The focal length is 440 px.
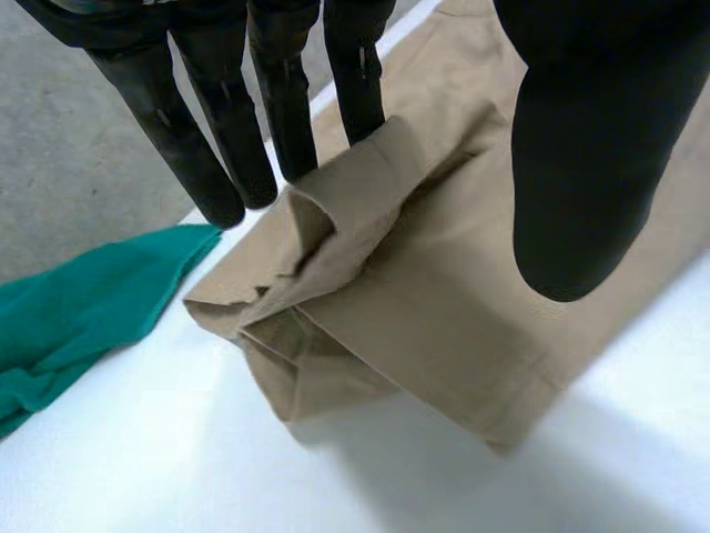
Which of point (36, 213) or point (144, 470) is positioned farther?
point (36, 213)

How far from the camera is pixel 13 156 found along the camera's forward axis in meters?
0.511

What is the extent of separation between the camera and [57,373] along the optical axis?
40.8 centimetres

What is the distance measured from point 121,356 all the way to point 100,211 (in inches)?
11.09

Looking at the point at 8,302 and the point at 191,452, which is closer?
the point at 191,452

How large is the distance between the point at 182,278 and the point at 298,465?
0.933 feet

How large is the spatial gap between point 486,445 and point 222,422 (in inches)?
6.27

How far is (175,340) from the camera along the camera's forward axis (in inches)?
14.08

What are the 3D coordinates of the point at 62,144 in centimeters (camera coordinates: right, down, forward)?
(-36.3, -15.5, 53.3)

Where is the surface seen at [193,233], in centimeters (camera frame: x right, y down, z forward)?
(-17.5, -3.9, 47.0)

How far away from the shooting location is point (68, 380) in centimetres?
40.4

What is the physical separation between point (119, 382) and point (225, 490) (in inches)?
7.18

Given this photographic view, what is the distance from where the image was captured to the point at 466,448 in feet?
0.585

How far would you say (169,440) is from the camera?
27.3 centimetres

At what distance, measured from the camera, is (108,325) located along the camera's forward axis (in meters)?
0.403

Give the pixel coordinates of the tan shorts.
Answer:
(444,289)

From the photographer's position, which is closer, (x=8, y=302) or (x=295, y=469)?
(x=295, y=469)

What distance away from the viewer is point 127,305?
0.411 m
